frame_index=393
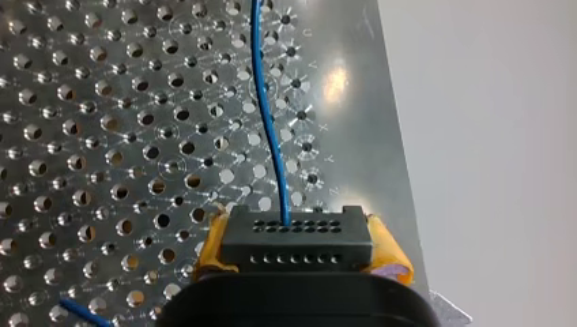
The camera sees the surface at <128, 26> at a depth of 0.238 m.
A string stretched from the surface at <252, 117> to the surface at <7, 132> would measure 0.134 m.
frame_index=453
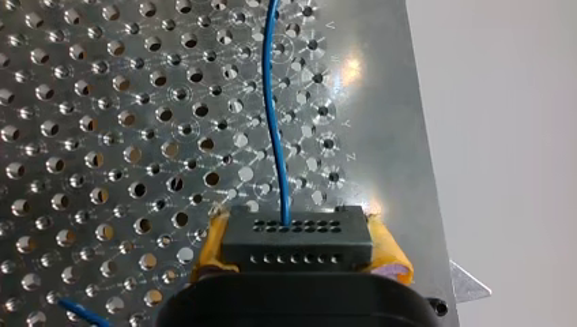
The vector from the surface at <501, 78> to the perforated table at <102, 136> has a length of 0.251 m.
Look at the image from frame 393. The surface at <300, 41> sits 0.254 m from the camera.
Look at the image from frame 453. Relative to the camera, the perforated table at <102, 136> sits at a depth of 0.225 m.
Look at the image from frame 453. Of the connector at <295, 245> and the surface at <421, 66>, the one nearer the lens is the connector at <295, 245>.
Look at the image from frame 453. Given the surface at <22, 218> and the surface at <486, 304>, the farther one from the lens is the surface at <486, 304>.
